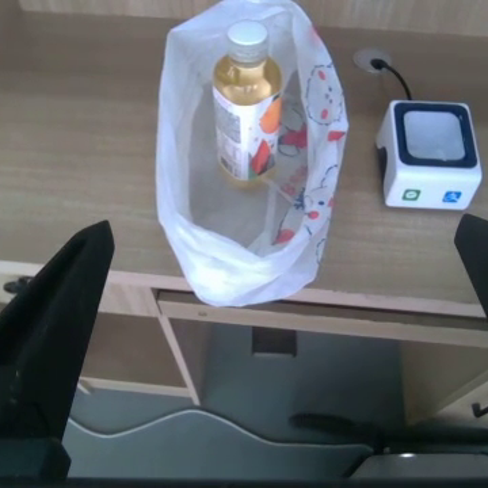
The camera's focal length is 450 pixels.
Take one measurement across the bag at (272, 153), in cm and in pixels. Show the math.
Real span ≈ 17.9 cm
Edges: (157, 153), (342, 153)
Span in pixels = 342 − 157 = 185 px
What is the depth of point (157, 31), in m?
0.68
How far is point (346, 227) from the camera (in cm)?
48.5
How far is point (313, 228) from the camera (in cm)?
40.3
